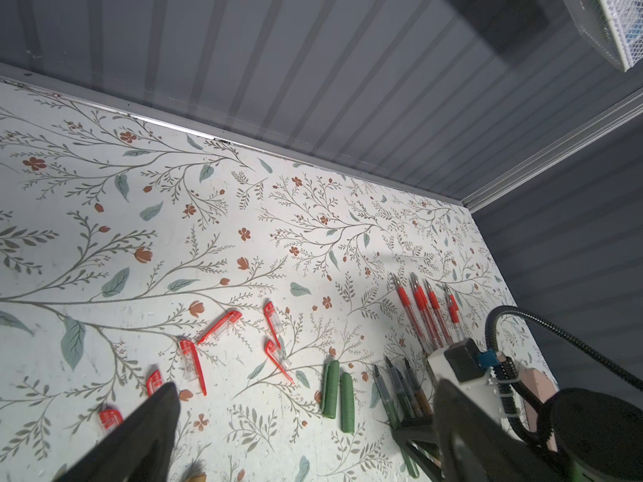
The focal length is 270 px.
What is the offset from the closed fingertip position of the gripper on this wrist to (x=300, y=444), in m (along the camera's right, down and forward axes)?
(-0.016, 0.145, 0.181)

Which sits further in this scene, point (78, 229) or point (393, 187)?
point (393, 187)

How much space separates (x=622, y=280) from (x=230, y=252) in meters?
0.826

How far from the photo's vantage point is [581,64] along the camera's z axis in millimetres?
514

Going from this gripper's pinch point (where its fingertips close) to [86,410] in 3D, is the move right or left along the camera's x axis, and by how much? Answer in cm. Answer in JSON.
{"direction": "left", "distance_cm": 17.4}

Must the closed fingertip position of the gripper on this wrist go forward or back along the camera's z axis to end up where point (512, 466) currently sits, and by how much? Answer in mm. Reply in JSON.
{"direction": "back", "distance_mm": 31}

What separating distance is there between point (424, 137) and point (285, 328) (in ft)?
1.540

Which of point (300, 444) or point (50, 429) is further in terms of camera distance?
point (300, 444)

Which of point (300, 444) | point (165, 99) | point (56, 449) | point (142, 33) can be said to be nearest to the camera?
point (56, 449)

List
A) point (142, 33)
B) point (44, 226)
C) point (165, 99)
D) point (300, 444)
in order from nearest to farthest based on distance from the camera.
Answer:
point (44, 226) < point (300, 444) < point (142, 33) < point (165, 99)

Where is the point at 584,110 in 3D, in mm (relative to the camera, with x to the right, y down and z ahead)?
(576, -270, 634)

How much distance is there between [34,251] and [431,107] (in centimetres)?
58.4

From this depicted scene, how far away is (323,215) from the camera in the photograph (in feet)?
1.476

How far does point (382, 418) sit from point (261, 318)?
0.644ft

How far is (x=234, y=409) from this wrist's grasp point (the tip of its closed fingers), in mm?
203

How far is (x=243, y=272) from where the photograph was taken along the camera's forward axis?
0.321 meters

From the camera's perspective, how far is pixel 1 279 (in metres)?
0.196

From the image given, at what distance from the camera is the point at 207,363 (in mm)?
258

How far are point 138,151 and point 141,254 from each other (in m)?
0.128

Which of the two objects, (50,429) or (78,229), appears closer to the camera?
(50,429)

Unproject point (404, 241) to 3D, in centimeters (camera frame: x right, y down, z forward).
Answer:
(16.4, 0.1, 55.6)

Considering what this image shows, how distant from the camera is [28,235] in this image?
21.7 cm

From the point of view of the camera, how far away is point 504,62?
46.5 cm

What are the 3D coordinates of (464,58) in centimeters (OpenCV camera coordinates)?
(22.1, -26.7, 43.7)

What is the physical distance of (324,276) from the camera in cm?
39.4

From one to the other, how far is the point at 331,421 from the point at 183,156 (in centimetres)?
35.3

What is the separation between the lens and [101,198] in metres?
0.263
